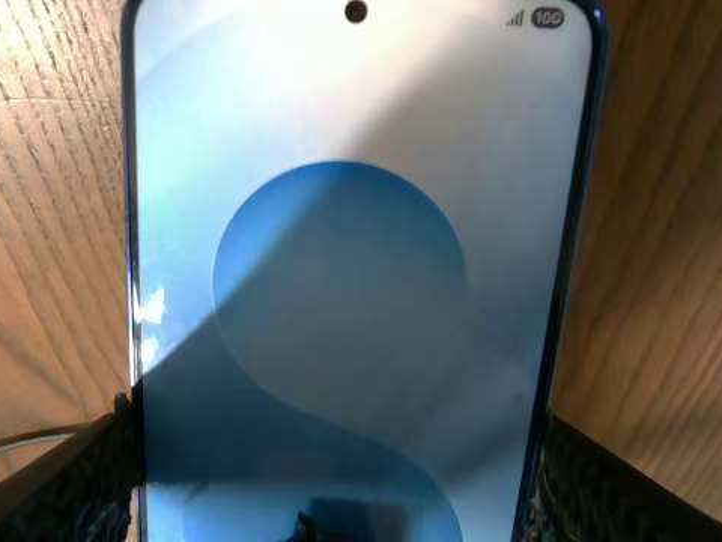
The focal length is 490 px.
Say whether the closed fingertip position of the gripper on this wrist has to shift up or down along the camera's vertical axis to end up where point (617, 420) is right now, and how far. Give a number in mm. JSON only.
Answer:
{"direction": "down", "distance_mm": 33}

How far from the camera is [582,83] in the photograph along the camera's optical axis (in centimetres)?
6.9

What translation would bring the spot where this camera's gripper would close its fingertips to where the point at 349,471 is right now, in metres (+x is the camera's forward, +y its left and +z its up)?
(-0.005, -0.004, -0.003)

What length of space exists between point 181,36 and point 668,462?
0.28m

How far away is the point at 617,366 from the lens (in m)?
0.20

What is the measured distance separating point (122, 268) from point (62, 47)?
7.4 centimetres

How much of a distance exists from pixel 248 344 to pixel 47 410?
0.20 meters

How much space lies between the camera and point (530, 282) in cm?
7.8

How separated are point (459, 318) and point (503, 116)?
3.1cm

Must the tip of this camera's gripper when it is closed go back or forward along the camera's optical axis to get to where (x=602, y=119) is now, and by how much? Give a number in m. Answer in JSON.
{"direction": "forward", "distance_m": 0.044}

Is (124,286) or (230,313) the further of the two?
(124,286)

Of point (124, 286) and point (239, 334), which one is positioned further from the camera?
point (124, 286)

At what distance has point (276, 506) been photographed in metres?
0.09

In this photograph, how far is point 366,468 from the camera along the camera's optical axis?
0.09 m

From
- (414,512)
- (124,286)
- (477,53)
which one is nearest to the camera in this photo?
(477,53)

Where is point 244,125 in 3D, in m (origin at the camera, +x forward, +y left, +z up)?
(0.071, 0.017, 0.021)

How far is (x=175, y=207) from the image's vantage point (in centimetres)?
7.5

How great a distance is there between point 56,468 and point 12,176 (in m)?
0.12

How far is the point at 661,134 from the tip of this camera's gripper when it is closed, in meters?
0.12

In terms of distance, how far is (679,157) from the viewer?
0.15 m

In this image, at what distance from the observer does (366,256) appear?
0.250 feet

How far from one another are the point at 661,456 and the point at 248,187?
251 mm

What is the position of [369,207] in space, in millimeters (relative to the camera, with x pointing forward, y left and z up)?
(74, -1, 10)

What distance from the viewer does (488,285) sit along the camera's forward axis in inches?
3.06

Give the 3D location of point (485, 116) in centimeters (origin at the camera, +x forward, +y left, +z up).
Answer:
(7.0, -1.8, 2.2)

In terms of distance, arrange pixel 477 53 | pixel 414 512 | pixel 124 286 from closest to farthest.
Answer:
pixel 477 53
pixel 414 512
pixel 124 286

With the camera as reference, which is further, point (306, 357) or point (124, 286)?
point (124, 286)
